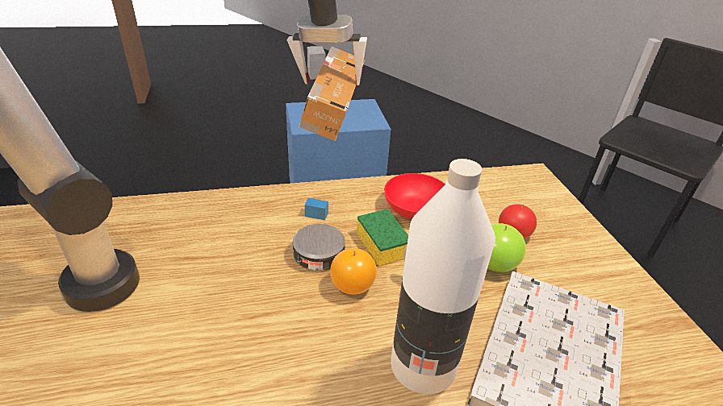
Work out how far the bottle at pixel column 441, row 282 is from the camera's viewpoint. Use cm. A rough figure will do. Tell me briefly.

The bottle at pixel column 441, row 282 appears at a camera distance of 48cm.

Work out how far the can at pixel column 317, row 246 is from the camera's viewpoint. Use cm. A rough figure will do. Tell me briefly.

The can at pixel column 317, row 246 appears at a camera distance of 75cm.

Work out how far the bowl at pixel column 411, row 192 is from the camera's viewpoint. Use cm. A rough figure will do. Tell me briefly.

The bowl at pixel column 411, row 192 appears at a camera distance of 93cm.

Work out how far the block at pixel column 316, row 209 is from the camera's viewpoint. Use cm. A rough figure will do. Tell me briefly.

The block at pixel column 316, row 209 appears at a camera distance of 85cm.

